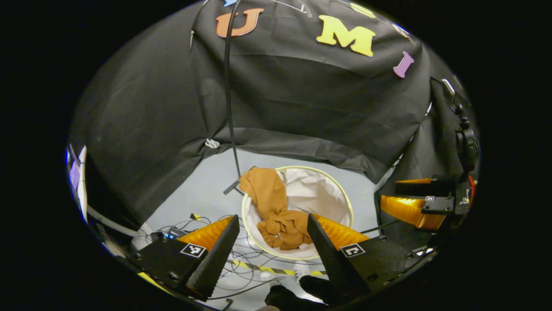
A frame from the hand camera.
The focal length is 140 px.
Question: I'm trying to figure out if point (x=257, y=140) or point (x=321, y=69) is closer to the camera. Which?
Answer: point (x=321, y=69)

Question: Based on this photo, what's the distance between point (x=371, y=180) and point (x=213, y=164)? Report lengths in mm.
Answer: 1341 mm

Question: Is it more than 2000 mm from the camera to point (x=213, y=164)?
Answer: no

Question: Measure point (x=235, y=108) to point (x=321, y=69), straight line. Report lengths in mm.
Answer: 639 mm

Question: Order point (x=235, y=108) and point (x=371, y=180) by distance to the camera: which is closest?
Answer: point (x=235, y=108)

